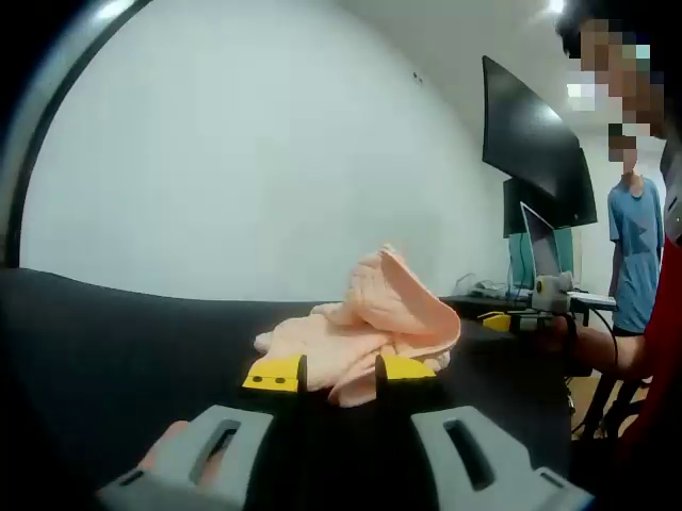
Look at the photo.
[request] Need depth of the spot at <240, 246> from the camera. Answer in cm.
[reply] 57.1 centimeters
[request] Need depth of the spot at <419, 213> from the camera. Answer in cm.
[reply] 110.0 centimeters
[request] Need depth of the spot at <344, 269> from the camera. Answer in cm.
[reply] 81.4 centimeters
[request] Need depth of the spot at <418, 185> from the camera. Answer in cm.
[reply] 110.0 centimeters
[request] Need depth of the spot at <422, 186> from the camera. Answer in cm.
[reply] 112.4 centimeters
